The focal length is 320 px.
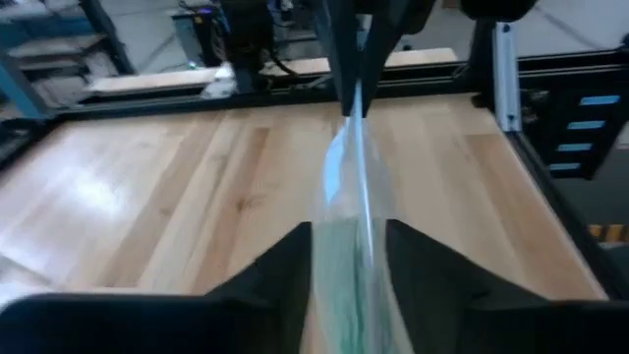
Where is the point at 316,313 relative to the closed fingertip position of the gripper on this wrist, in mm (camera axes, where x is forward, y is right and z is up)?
(161, -10, -95)

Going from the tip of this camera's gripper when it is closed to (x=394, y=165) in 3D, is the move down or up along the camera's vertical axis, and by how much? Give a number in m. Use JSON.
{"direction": "up", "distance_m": 0.036}

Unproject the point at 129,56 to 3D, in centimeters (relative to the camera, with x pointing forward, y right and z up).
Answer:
(173.8, -103.1, 67.7)

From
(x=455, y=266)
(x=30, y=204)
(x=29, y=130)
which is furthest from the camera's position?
(x=29, y=130)

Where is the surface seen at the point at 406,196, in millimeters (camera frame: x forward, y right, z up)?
(356, 101, -18)

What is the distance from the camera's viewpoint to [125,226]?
374 millimetres

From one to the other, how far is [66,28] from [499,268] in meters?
2.108

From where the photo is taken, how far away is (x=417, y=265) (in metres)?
0.078

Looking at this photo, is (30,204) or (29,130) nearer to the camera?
(30,204)

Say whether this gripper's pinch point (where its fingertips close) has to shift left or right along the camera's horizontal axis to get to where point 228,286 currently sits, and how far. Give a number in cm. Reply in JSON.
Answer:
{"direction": "left", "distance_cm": 2.8}

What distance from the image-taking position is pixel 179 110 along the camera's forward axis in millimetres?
564

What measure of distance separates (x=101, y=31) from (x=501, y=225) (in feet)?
6.445

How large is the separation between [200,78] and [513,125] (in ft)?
1.834

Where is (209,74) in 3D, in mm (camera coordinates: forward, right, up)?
(648, -218, 215)

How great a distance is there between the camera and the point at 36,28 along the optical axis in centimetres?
159.4

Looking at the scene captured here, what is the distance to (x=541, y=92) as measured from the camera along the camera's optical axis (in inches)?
19.33

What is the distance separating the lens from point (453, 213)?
330mm

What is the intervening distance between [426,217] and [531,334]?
0.301m

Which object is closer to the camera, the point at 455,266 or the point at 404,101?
the point at 455,266

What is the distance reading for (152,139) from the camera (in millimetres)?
514

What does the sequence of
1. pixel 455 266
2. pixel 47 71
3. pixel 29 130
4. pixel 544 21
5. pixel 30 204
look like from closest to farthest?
1. pixel 455 266
2. pixel 30 204
3. pixel 29 130
4. pixel 47 71
5. pixel 544 21

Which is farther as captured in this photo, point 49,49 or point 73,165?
point 49,49

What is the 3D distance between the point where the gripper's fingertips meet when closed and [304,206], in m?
0.255

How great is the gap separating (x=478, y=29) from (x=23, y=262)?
2.102ft

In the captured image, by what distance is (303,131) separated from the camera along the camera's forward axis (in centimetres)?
47.9

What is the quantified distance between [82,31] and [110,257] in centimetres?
178.7

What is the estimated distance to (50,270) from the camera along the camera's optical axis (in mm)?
339
